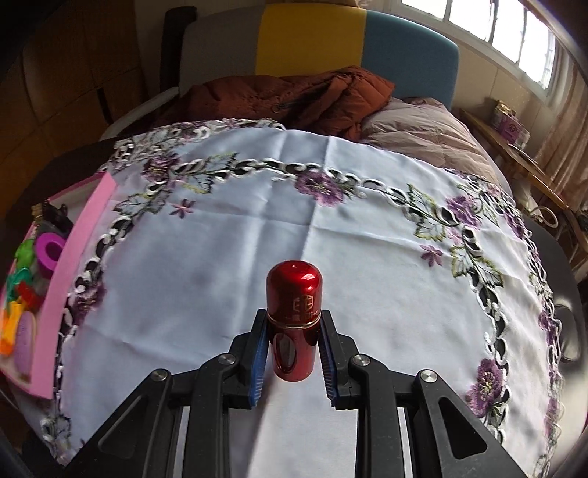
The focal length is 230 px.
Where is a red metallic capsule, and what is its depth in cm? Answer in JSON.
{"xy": [294, 282], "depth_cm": 10.3}
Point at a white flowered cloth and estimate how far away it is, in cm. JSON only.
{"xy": [425, 256], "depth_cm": 20.3}
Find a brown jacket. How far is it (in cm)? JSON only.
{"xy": [331, 103], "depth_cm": 45.9}
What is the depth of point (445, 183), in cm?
28.0
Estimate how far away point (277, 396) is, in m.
0.130
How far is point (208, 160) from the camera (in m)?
0.269
